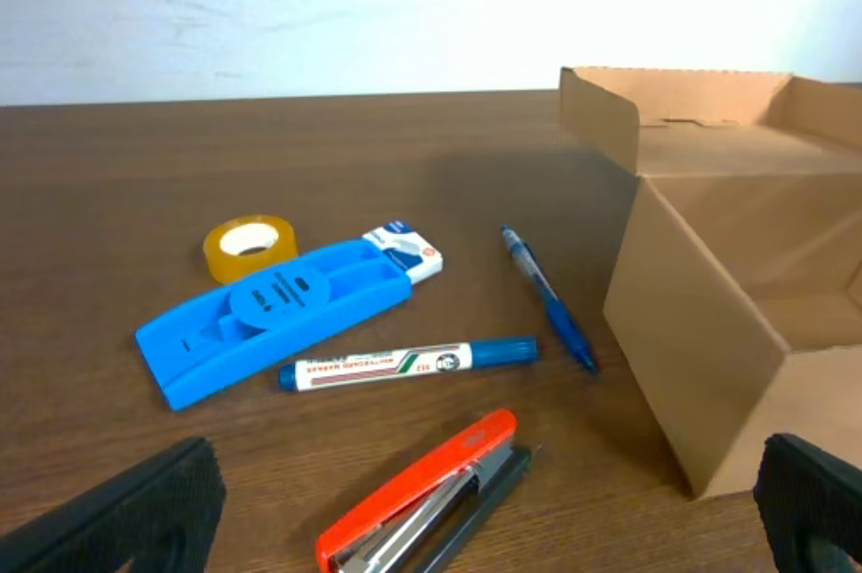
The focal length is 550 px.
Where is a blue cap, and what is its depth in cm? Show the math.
Location: (504, 351)
Edges: (473, 355), (537, 348)
Span in the image = sqrt((537 - 473)^2 + (355 - 348)^2) = 64 px
Actual span ≈ 3.7 cm
Distance = focal length * actual span / span in the image = 550 * 3.7 / 64 = 31.8 cm
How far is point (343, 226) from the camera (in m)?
0.41
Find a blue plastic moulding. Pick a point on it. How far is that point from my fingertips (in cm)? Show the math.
Where the fingertips would meet: pixel (490, 464), depth ≈ 9.5 cm
Blue plastic moulding: pixel (245, 326), depth ≈ 29.1 cm
Forward = object depth - fingertip depth = 29.1 - 9.5 = 19.6 cm
Right of the fingertips ≈ -13.2 cm
Down from the fingertips ≈ -0.4 cm
Total distance = sqrt(forward^2 + right^2 + down^2) = sqrt(19.6^2 + (-13.2)^2 + (-0.4)^2) = 23.6 cm
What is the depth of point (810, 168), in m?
0.33
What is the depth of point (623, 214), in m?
0.45
